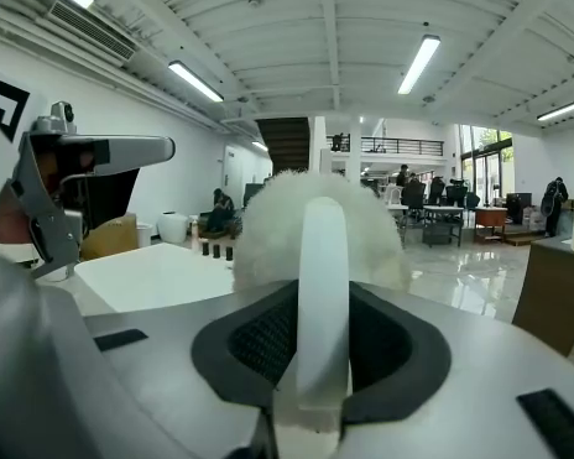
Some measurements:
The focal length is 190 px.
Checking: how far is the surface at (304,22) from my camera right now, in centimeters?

131.0

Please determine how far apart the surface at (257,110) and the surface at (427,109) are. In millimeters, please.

3651

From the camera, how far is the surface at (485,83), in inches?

52.2

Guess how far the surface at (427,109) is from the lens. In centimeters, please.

263.1

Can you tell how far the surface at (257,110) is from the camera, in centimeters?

356.5

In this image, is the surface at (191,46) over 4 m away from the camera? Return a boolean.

False

